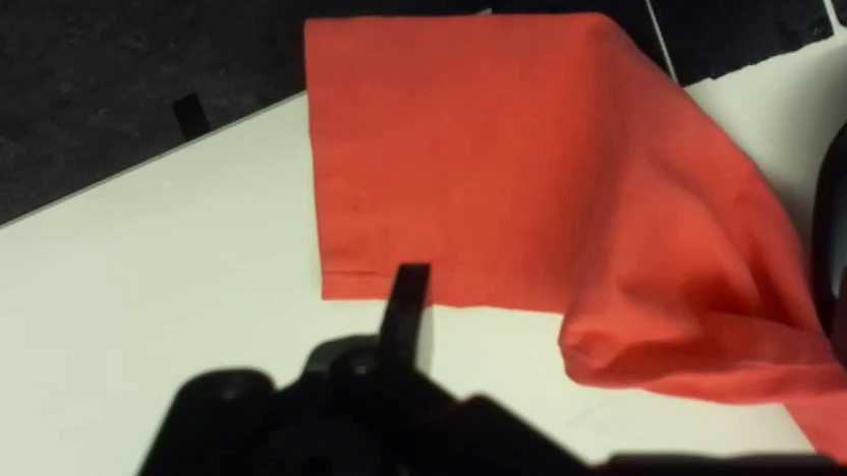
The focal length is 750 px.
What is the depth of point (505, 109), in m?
0.262
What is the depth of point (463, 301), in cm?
28.8
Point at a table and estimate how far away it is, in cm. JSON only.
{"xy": [83, 265], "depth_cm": 32.3}
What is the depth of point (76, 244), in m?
0.321
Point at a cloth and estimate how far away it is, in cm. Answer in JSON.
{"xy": [449, 160], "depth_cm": 27.3}
